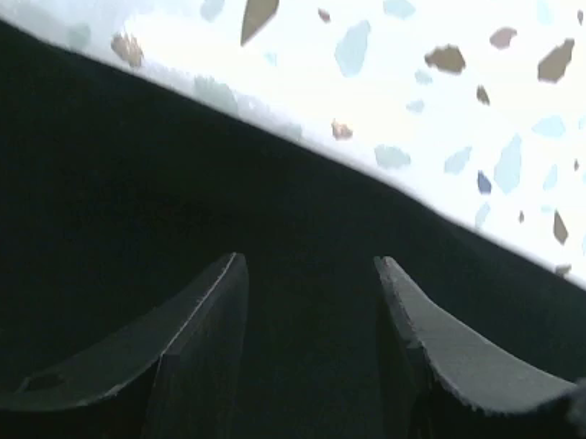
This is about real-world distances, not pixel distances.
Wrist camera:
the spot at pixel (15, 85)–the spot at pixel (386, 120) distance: 4.9 inches.
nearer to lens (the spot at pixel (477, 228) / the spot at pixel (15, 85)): The spot at pixel (15, 85).
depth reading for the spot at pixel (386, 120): 8.3 inches.
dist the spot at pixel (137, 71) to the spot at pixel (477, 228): 6.0 inches.
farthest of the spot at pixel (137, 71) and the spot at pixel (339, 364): The spot at pixel (339, 364).
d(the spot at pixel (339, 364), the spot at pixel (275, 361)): 1.1 inches.
